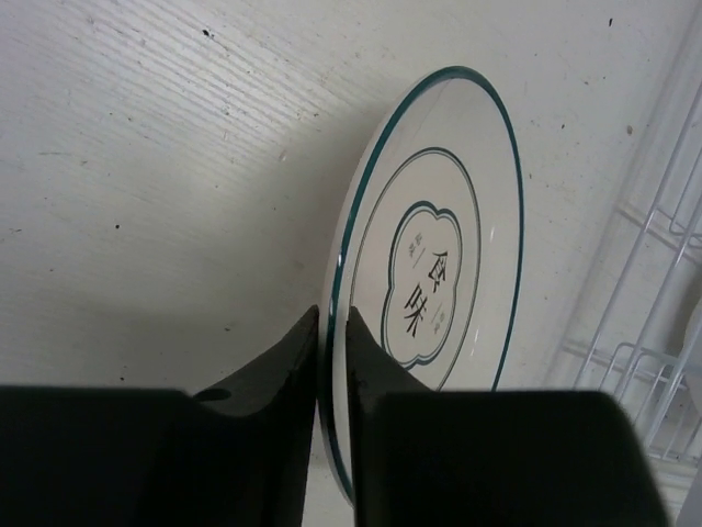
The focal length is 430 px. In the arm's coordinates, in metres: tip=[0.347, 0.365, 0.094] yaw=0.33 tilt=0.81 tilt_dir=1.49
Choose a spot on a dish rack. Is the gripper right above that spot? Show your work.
Dish rack: pixel (625, 346)
Where the gripper would land: (282, 280)
Error right in the image ~ 0.285 m
Error up in the image ~ -0.076 m
Image right, in the arm's axes = (cos(yaw), sin(yaw)) = (cos(0.33), sin(0.33)) = (0.946, 0.324)
Image up, in the arm's axes = (-sin(yaw), cos(yaw)) = (-0.324, 0.946)
Move = error right * image right + error up * image up = 0.285 * (0.946, 0.324) + (-0.076) * (-0.324, 0.946) = (0.294, 0.020) m
New position = tip + move = (0.347, 0.365) + (0.294, 0.020) = (0.641, 0.385) m
Distance to move = sqrt(0.294**2 + 0.020**2) = 0.295 m
Lined up (within 0.02 m)? 0.295 >= 0.02, so no
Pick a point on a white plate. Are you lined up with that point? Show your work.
White plate: pixel (425, 258)
Where the gripper would land: (282, 280)
Error right in the image ~ 0.070 m
Error up in the image ~ 0.010 m
Image right, in the arm's axes = (cos(yaw), sin(yaw)) = (cos(0.33), sin(0.33)) = (0.946, 0.324)
Image up, in the arm's axes = (-sin(yaw), cos(yaw)) = (-0.324, 0.946)
Move = error right * image right + error up * image up = 0.070 * (0.946, 0.324) + 0.010 * (-0.324, 0.946) = (0.063, 0.032) m
New position = tip + move = (0.347, 0.365) + (0.063, 0.032) = (0.410, 0.397) m
Distance to move = sqrt(0.063**2 + 0.032**2) = 0.071 m
Lined up (within 0.02 m)? 0.071 >= 0.02, so no
